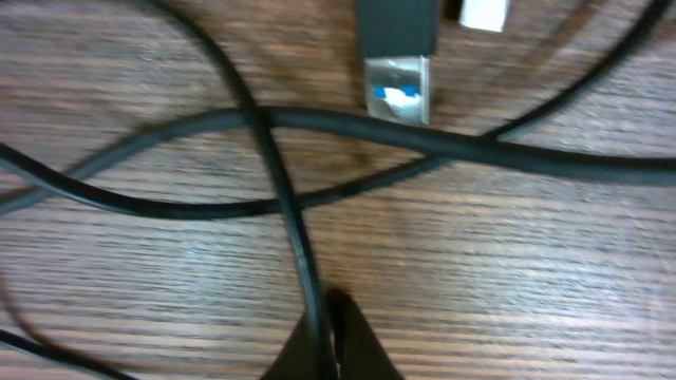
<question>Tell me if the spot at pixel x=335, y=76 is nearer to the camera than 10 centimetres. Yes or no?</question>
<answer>yes</answer>
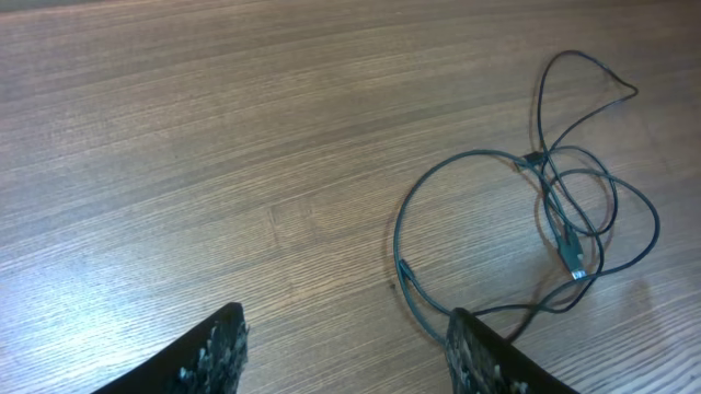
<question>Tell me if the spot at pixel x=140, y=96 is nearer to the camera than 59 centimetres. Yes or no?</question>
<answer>yes</answer>
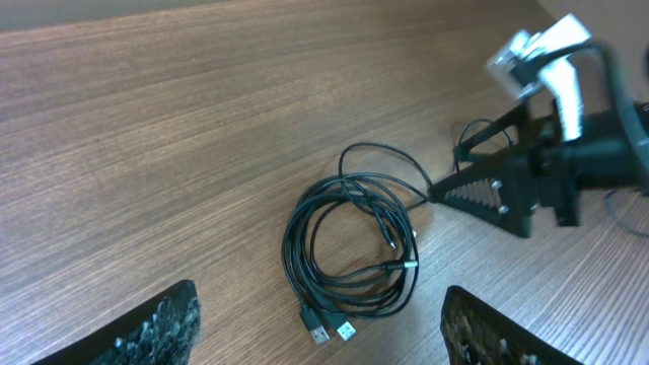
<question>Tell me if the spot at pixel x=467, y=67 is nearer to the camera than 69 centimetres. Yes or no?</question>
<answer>yes</answer>
